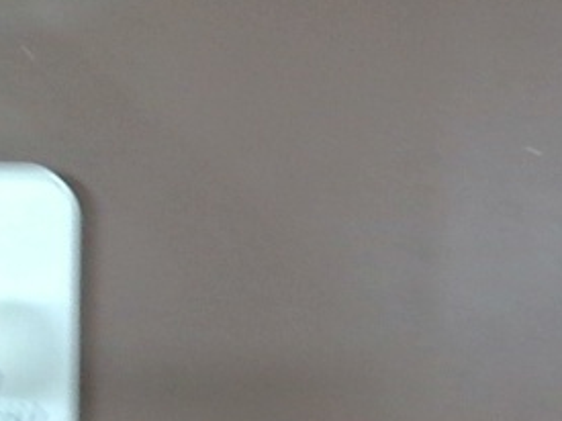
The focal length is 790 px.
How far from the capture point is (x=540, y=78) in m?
0.582

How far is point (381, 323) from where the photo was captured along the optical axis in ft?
1.883

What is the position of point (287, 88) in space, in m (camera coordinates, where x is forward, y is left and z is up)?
(0.606, -0.006, 0.088)

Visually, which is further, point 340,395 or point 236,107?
point 236,107

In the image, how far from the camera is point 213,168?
1.988 ft

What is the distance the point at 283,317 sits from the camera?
23.01 inches

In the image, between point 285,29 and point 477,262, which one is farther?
point 285,29

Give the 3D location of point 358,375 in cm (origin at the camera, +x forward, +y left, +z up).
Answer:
(57.1, -5.7, -12.1)

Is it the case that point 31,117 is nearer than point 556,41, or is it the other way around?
point 556,41

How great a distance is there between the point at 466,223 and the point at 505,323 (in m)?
0.079

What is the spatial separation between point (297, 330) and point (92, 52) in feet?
0.846

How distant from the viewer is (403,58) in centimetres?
59.7

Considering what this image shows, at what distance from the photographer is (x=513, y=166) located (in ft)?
1.889

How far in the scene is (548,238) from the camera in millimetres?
565

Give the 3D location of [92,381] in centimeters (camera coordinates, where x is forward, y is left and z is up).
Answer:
(59.8, 13.9, -12.8)

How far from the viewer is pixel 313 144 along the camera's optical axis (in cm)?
59.8

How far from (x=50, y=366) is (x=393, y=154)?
299mm

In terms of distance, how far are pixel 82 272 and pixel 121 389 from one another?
0.091 m

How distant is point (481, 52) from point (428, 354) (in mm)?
227

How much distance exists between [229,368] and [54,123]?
0.226 meters

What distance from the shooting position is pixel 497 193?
575mm
